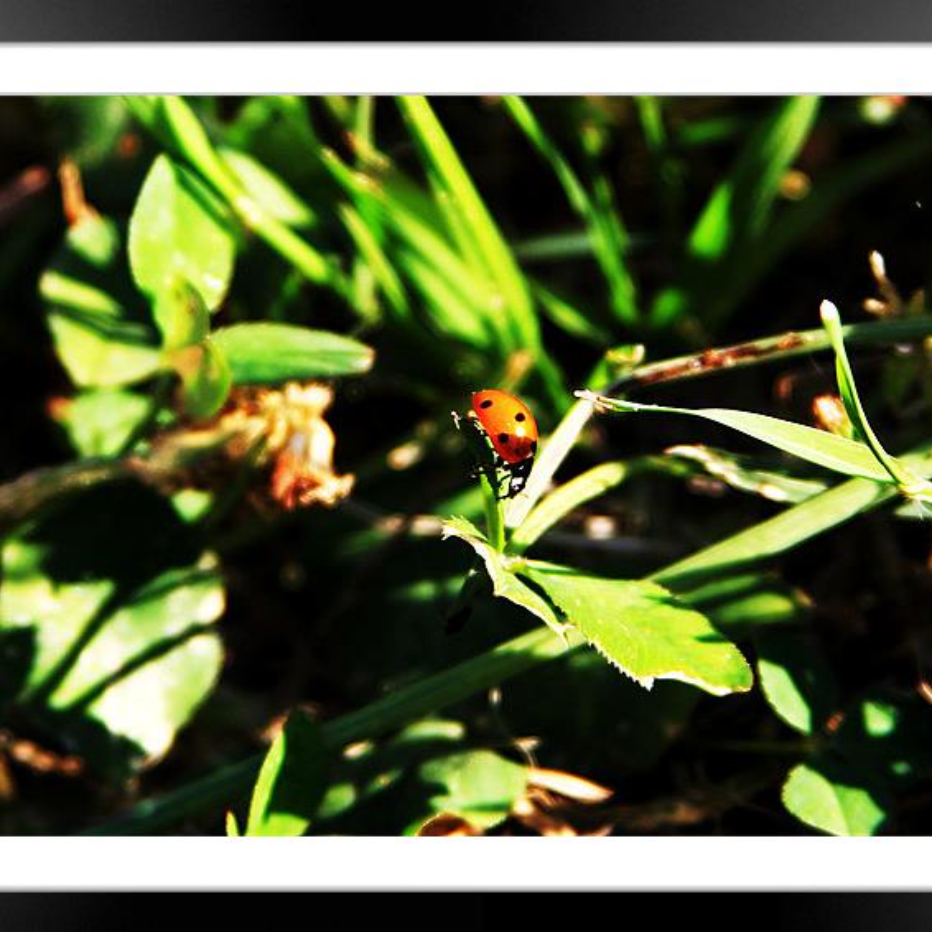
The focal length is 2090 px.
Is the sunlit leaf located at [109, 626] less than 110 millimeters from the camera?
Nope
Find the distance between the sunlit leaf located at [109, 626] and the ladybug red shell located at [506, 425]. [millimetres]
44 millimeters
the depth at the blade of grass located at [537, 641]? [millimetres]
167 millimeters
